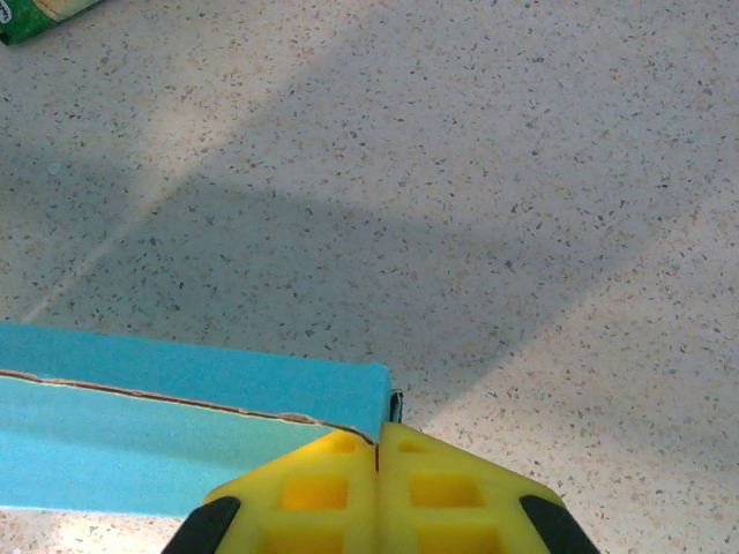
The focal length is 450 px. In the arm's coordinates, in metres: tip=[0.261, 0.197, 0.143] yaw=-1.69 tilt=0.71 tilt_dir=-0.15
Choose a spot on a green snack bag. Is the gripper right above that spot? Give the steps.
Green snack bag: pixel (24, 17)
Spot straight below the gripper: (371, 419)
Gap right in the picture ~ -0.195 m
Gap up in the picture ~ 0.221 m
Picture right, in the arm's axes = (cos(yaw), sin(yaw)) = (cos(-1.69), sin(-1.69)) = (-0.119, -0.993)
Picture up, in the arm's axes = (-sin(yaw), cos(yaw)) = (0.993, -0.119)
Move = gap right * picture right + gap up * picture up = -0.195 * (-0.119, -0.993) + 0.221 * (0.993, -0.119) = (0.243, 0.167) m
Goal = tip + move = (0.261, 0.197) + (0.243, 0.167) = (0.504, 0.364) m
Distance to move = sqrt(0.243**2 + 0.167**2) = 0.295 m
Lined up (within 0.02 m)? 0.295 >= 0.02, so no
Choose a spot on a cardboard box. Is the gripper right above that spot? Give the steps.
Cardboard box: pixel (119, 424)
Spot straight below the gripper: (371, 419)
Gap right in the picture ~ -0.065 m
Gap up in the picture ~ 0.004 m
Picture right, in the arm's axes = (cos(yaw), sin(yaw)) = (cos(-1.69), sin(-1.69)) = (-0.119, -0.993)
Picture up, in the arm's axes = (-sin(yaw), cos(yaw)) = (0.993, -0.119)
Move = gap right * picture right + gap up * picture up = -0.065 * (-0.119, -0.993) + 0.004 * (0.993, -0.119) = (0.012, 0.064) m
Goal = tip + move = (0.261, 0.197) + (0.012, 0.064) = (0.273, 0.261) m
Distance to move = sqrt(0.012**2 + 0.064**2) = 0.065 m
Lined up (within 0.02 m)? 0.065 >= 0.02, so no
